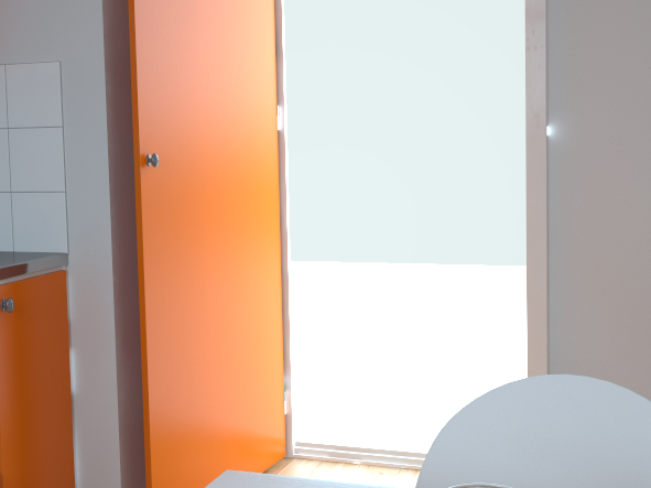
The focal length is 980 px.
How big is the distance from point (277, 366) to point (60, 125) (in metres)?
1.24

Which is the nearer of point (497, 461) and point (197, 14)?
point (497, 461)

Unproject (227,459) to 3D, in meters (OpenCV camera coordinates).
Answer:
(-0.32, 0.70, 3.20)

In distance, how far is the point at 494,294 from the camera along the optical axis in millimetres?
13667

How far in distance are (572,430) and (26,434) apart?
179 centimetres

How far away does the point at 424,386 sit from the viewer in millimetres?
8849

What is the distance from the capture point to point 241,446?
10.8 feet

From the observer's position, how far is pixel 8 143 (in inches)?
111

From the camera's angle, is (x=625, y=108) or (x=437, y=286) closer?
(x=625, y=108)

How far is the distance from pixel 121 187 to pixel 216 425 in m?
0.84

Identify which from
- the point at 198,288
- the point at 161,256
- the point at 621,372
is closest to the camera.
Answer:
the point at 161,256

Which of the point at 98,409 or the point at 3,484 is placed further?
the point at 98,409

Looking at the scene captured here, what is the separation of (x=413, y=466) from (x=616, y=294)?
926 millimetres

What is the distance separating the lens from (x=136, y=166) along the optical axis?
106 inches

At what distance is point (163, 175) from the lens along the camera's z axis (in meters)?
2.79

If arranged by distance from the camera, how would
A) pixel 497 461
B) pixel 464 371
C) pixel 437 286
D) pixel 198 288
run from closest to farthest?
pixel 497 461
pixel 198 288
pixel 464 371
pixel 437 286

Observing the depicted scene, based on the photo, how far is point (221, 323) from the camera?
314cm

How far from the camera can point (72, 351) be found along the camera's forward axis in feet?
9.31

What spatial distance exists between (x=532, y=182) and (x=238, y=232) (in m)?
0.99

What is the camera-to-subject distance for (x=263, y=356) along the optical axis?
11.2ft

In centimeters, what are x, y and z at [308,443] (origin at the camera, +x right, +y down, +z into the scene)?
(-6, 73, 362)

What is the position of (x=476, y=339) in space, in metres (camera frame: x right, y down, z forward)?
(1.64, 1.04, 10.76)

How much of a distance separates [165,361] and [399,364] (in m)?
7.02
